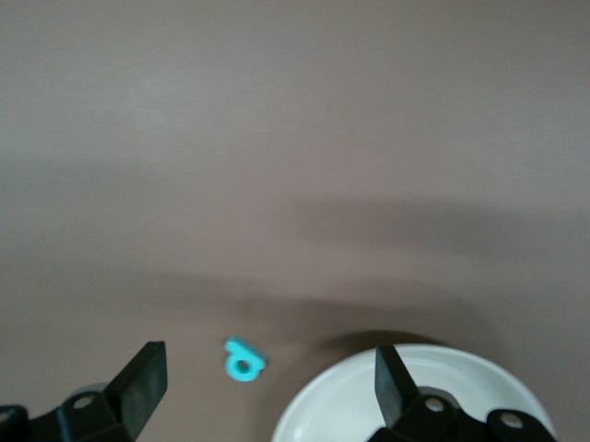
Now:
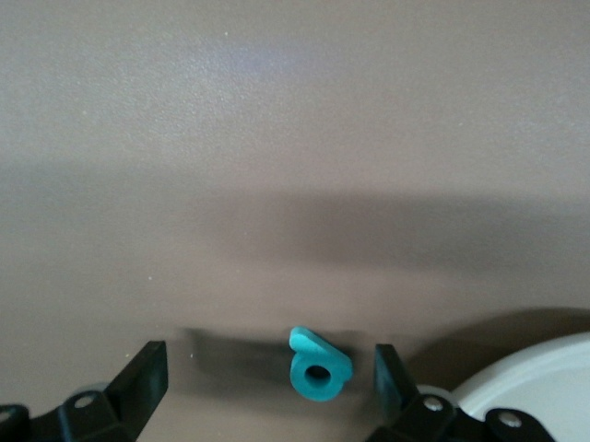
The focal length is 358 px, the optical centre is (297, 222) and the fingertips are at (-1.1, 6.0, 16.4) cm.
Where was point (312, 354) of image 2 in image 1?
[241, 354]
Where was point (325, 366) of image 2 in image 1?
[249, 360]
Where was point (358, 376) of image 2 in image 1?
[270, 366]
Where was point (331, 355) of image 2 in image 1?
[253, 354]
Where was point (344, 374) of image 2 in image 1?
[260, 365]
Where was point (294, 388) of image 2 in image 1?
[227, 373]
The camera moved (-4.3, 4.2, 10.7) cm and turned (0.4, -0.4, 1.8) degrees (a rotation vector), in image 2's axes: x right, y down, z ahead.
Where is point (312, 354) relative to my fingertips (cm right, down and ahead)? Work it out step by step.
Same point in image 1: (241, 354)
Lens distortion: small
Corrected for the turn = (241, 354) rotated by (-0.4, 0.4, -1.8) degrees = (248, 358)
Disparity in x = 248 - 312 = -64 px
Pixels from centre = 248 - 297 = -49 px
Depth = (focal length * move right - pixels from centre * move ahead) / disparity = (358 * (-4.3) - (-49) * 10.7) / (-64) = (-1539.4 - (-524.3)) / (-64) = -1015.1 / (-64) = 15.9 cm
Right of the camera = (x - centre x) * depth / focal length = (312 - 297) * 15.9 / 358 = 0.7 cm
Down from the camera = (y - centre y) * depth / focal length = (354 - 222) * 15.9 / 358 = 5.9 cm
Offset = (right, down, depth) - fingertips = (0.7, 5.9, 15.9) - (-1.1, 6.0, 16.4) = (1.8, -0.1, -0.5) cm
Between the fingers? yes
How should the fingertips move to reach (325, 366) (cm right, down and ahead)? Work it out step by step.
Same point in image 1: (249, 360)
Lens distortion: small
Corrected for the turn = (249, 360) rotated by (-0.4, 0.4, -1.8) degrees = (256, 364)
Disparity in x = 256 - 325 = -69 px
Pixels from centre = 256 - 297 = -41 px
Depth = (focal length * move right - pixels from centre * move ahead) / disparity = (358 * (-4.3) - (-41) * 10.7) / (-69) = (-1539.4 - (-438.7)) / (-69) = -1100.7 / (-69) = 16.0 cm
Right of the camera = (x - centre x) * depth / focal length = (325 - 297) * 16.0 / 358 = 1.3 cm
Down from the camera = (y - centre y) * depth / focal length = (366 - 222) * 16.0 / 358 = 6.4 cm
Offset = (right, down, depth) - fingertips = (1.3, 6.4, 16.0) - (-1.1, 6.0, 16.4) = (2.4, 0.4, -0.4) cm
Between the fingers? maybe
